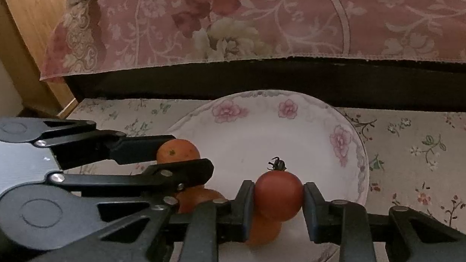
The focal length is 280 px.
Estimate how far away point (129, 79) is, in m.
0.341
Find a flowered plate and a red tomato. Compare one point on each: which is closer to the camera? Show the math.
Flowered plate: pixel (239, 131), depth ≈ 25.9 cm
Red tomato: pixel (278, 190), depth ≈ 13.3 cm
Compare the depths: 13.3 < 25.9
Closer: red tomato
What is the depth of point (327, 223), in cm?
9.7
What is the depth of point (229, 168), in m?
0.236
